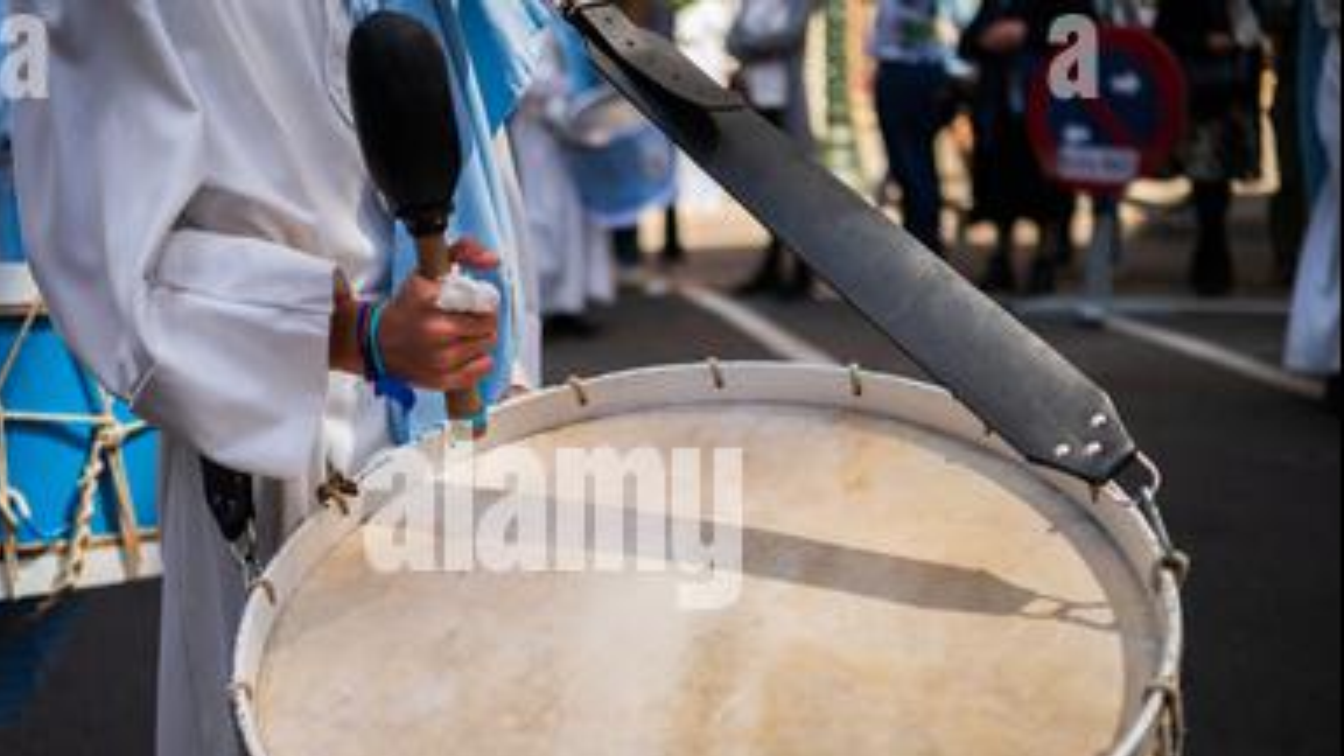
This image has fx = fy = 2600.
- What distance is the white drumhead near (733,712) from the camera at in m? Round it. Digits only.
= 1.7
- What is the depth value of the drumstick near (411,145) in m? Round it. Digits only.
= 1.8
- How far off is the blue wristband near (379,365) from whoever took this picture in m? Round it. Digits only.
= 1.9
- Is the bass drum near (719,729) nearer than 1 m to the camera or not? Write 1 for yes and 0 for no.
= 0
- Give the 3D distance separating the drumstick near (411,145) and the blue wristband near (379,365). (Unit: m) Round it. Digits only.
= 0.2
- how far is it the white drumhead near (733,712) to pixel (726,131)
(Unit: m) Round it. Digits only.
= 0.5
